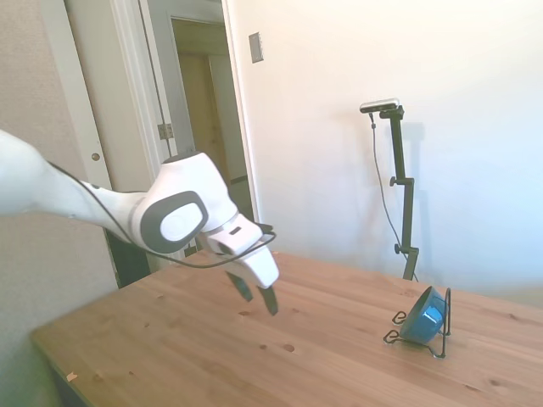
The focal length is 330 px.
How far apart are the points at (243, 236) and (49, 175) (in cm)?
29.3
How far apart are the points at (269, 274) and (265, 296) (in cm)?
8.1
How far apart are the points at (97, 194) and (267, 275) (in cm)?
31.7
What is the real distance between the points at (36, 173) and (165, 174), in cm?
18.0
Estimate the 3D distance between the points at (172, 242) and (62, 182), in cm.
18.4
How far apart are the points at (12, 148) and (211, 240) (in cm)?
30.8
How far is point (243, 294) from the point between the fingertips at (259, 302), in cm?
4.3
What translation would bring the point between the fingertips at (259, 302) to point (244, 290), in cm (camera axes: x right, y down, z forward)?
-3.3, -1.9, 2.3
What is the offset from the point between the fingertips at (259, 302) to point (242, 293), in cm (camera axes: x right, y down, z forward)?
-3.8, -1.3, 1.9
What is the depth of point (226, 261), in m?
0.65
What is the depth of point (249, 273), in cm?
60.0
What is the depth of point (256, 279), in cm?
58.1
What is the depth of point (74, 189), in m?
0.52
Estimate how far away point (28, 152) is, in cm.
40.0
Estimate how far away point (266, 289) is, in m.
0.64
